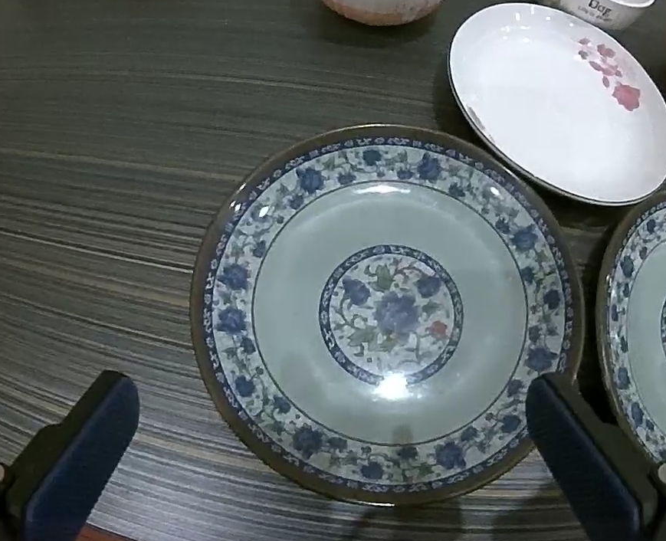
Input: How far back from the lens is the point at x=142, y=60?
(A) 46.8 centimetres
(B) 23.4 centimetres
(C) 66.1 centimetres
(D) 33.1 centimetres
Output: D
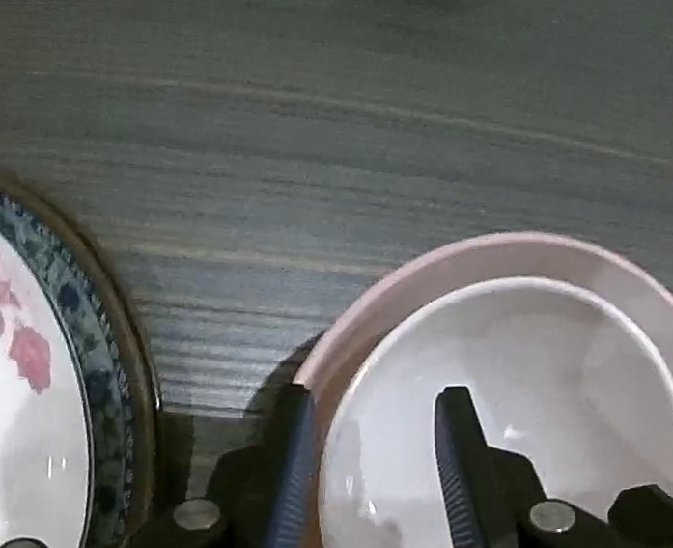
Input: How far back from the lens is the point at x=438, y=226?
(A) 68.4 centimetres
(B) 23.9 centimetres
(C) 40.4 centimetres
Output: B
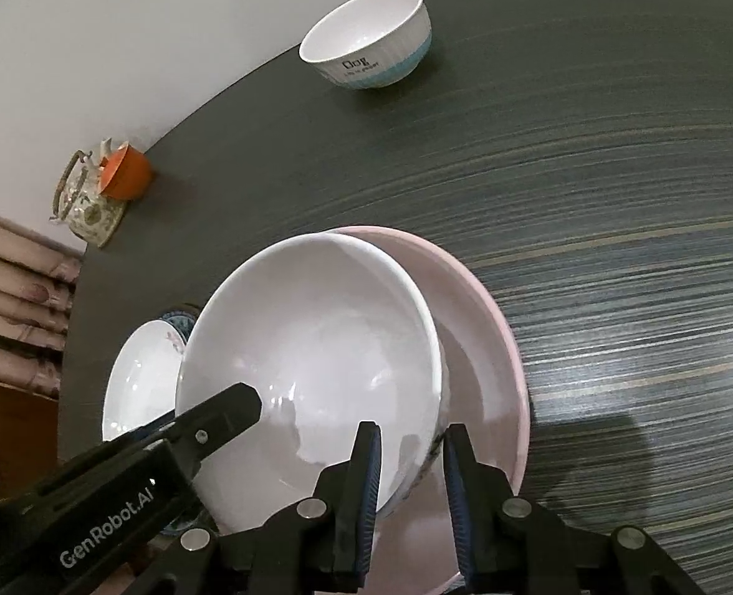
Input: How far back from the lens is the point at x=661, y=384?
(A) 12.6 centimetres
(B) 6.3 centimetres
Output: A
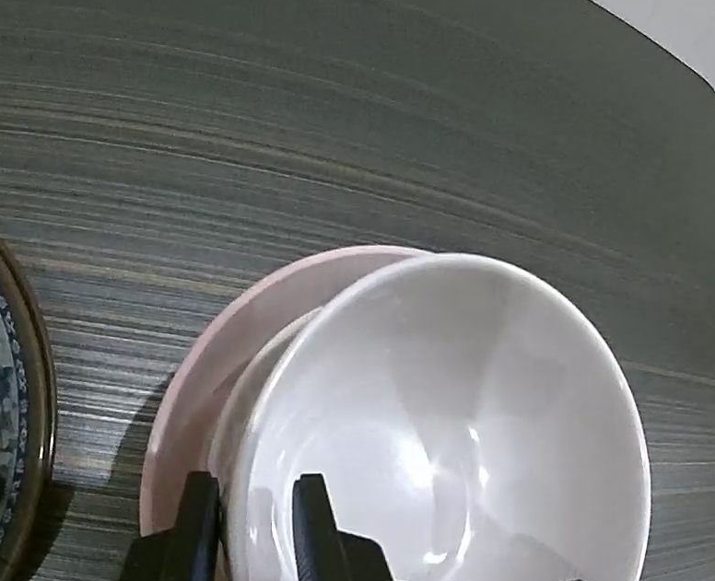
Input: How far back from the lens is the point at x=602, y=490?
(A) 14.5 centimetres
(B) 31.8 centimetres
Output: A
